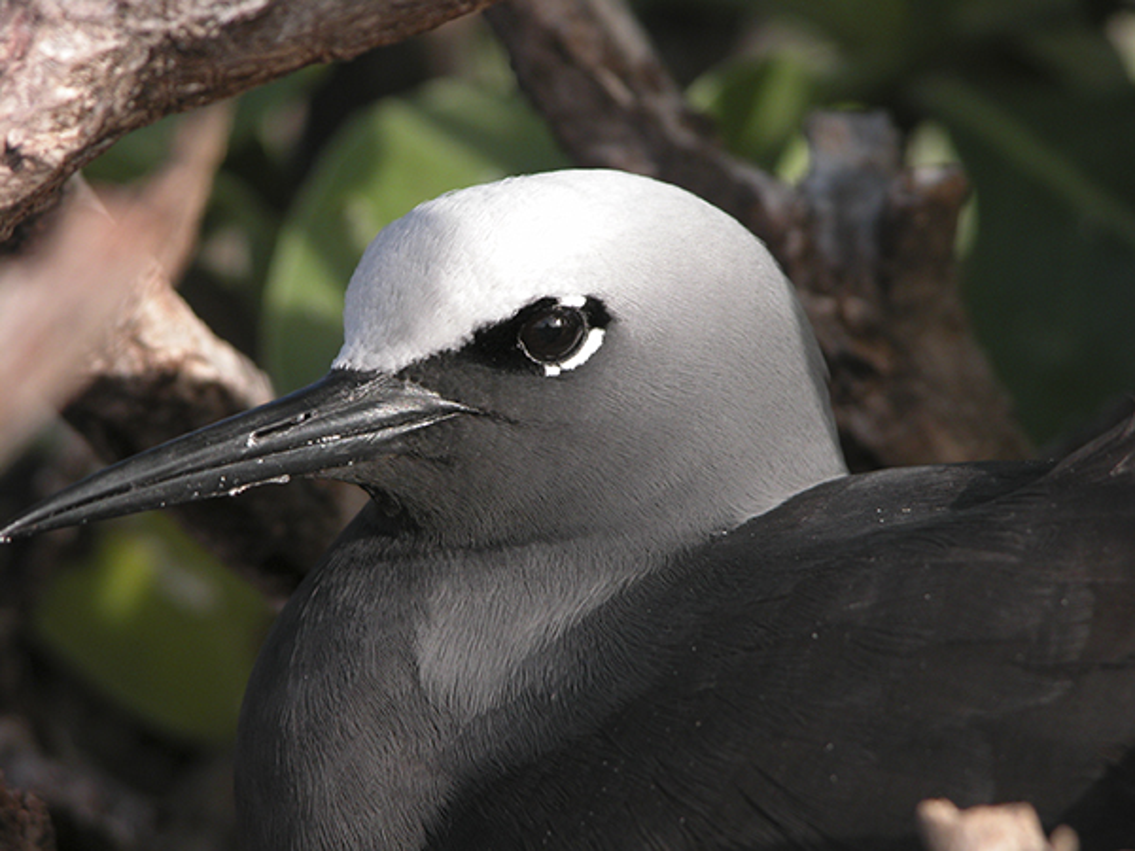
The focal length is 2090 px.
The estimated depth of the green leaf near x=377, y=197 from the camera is 11 in.
